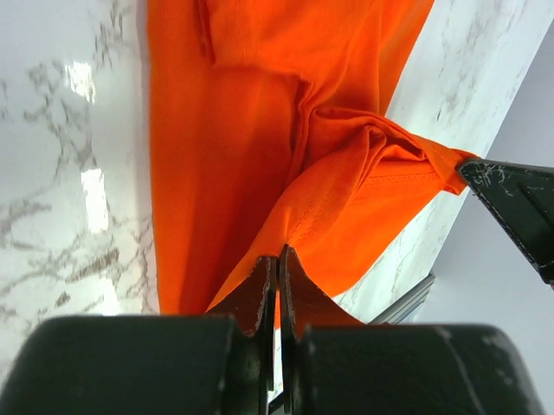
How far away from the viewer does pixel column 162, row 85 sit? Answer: 14.6cm, roughly.
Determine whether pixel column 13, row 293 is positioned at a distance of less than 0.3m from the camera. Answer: Yes
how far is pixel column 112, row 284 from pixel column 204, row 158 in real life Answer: 8.3cm
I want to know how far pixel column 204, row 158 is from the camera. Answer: The depth is 17.4cm.
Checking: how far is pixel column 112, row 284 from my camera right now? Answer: About 17.9cm.
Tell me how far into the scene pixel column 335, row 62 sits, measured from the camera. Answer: The depth is 18.8cm.
